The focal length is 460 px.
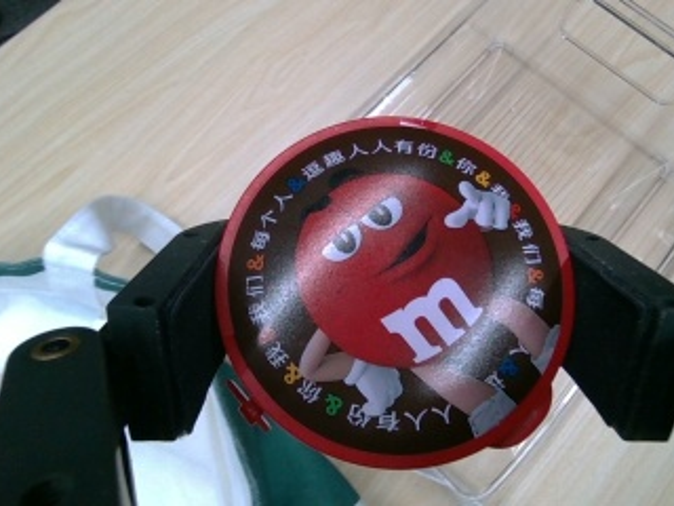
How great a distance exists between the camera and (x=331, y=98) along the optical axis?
1.054ft

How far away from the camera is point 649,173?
0.987ft

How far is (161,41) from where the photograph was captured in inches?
13.27

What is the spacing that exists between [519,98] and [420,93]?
0.231 feet

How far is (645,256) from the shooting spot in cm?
28.7

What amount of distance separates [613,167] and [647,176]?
0.023 m

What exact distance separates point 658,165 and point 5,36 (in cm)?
144.0

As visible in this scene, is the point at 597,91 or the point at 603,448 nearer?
the point at 603,448

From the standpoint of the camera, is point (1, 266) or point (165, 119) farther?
point (165, 119)

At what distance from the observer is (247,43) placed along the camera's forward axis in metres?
0.335

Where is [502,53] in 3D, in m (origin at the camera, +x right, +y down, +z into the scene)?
(0.121, -0.145, 0.327)

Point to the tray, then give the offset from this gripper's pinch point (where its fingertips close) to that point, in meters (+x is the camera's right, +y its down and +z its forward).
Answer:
[637, 127], offset (0.196, -0.090, 0.199)

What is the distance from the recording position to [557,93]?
31.8 centimetres

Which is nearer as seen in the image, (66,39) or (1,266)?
(1,266)

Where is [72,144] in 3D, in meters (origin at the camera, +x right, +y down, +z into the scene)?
(-0.180, -0.074, 0.318)

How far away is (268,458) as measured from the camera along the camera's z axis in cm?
24.5

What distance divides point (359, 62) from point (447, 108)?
7.2 centimetres

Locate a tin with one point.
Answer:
(394, 289)

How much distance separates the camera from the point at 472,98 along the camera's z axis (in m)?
0.319
